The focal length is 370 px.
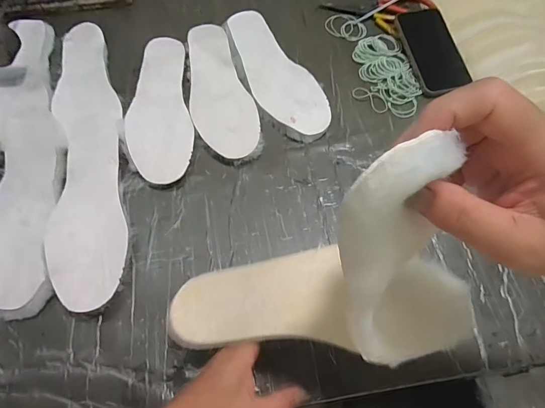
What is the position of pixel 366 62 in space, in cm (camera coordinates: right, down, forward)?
(15.0, -22.7, 58.5)

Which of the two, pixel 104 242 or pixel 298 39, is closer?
pixel 104 242

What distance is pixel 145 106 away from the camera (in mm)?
534

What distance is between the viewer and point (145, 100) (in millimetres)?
540

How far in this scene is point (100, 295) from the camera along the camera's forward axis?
410 millimetres

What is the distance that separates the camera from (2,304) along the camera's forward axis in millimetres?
410

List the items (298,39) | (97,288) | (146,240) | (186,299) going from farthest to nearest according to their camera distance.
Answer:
1. (298,39)
2. (146,240)
3. (97,288)
4. (186,299)

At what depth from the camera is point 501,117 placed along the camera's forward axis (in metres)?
0.16

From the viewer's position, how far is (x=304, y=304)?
0.31 m

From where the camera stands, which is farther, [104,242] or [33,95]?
[33,95]

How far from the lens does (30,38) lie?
607 millimetres

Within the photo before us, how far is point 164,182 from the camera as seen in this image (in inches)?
19.40

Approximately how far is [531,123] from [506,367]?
1.111 feet

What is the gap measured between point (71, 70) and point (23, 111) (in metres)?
0.10

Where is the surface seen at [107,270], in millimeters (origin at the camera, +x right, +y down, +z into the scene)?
(-190, 76, 423)

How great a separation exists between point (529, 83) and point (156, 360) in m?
0.63

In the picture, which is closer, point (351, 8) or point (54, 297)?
point (54, 297)

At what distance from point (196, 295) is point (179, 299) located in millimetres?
17

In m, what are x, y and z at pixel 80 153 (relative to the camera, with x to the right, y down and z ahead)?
(-0.262, -0.069, 0.500)

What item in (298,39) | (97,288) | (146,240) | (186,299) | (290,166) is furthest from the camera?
(298,39)

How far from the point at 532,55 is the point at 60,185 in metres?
0.71

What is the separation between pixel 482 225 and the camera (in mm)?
173

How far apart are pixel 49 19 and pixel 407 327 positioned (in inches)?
29.18
